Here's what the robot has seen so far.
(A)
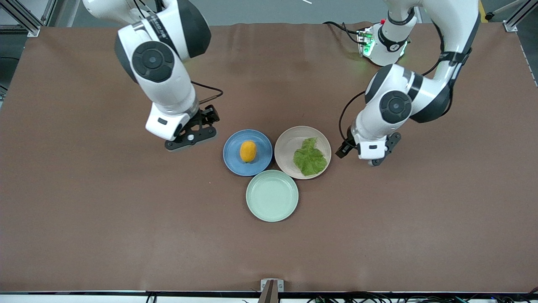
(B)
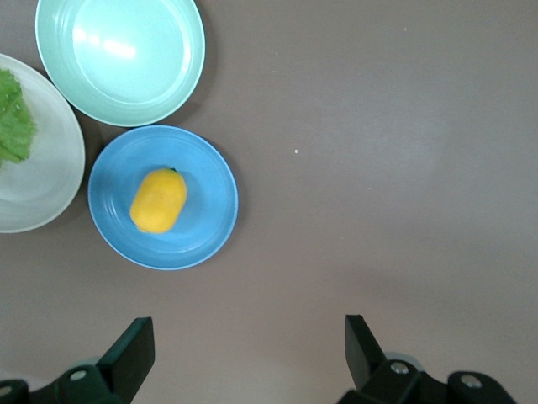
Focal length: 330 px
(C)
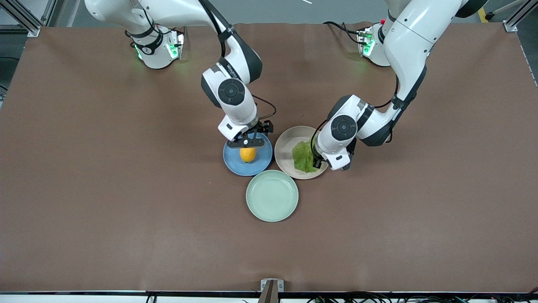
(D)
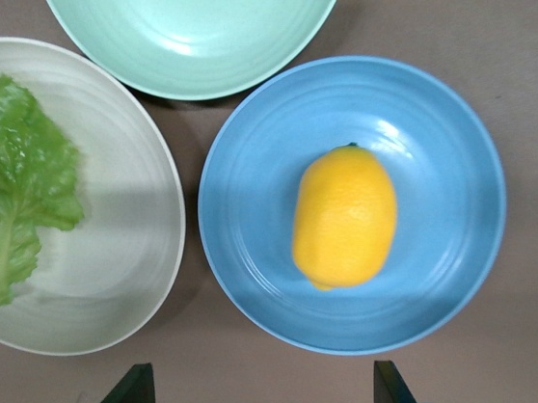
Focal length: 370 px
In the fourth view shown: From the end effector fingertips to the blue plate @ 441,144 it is 17.4 cm.
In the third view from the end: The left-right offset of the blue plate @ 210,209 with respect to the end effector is 7.0 cm left.
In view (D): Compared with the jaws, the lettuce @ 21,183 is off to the left.
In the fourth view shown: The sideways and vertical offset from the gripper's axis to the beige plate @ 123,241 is 11.5 cm left and 3.9 cm up.
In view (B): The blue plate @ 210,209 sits 45.1 cm from the camera.
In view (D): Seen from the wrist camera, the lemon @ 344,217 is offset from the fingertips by 4.2 cm right.
